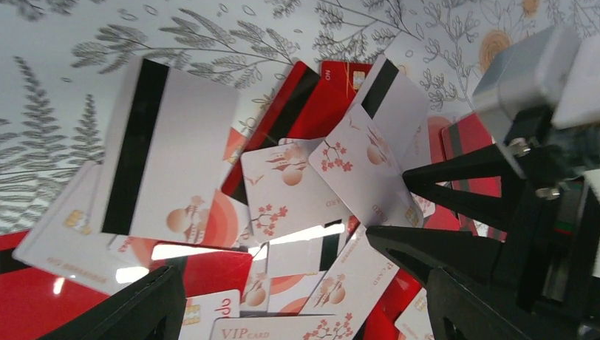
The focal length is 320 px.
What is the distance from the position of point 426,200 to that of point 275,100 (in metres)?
0.138

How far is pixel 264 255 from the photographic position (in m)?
0.193

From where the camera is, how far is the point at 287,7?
174 millimetres

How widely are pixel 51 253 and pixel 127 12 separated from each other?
0.382 feet

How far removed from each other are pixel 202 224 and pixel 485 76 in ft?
0.484

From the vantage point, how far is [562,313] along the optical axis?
0.106 m

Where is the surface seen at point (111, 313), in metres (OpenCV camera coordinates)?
(-0.039, 0.029, 0.065)

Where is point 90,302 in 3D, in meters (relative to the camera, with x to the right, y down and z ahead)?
(-0.104, 0.066, 0.158)

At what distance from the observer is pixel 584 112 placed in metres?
0.087

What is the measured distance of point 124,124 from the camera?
15.1 cm

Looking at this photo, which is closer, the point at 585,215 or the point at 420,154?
the point at 585,215

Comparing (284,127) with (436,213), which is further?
(436,213)

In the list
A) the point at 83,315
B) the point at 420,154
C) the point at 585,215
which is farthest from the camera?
the point at 420,154

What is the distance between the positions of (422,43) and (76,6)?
0.647 ft

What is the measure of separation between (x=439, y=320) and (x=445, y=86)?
189 millimetres

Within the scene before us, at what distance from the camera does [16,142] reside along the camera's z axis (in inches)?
5.36

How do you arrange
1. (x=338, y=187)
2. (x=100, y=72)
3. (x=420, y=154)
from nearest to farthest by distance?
(x=100, y=72) → (x=338, y=187) → (x=420, y=154)

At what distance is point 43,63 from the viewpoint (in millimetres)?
135

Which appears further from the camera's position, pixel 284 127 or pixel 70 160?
pixel 284 127

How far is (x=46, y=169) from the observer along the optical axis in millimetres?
142

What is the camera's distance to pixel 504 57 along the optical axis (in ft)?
0.387

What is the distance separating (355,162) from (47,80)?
15.4cm

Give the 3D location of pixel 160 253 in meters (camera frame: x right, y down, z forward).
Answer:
(-0.073, 0.043, 0.166)
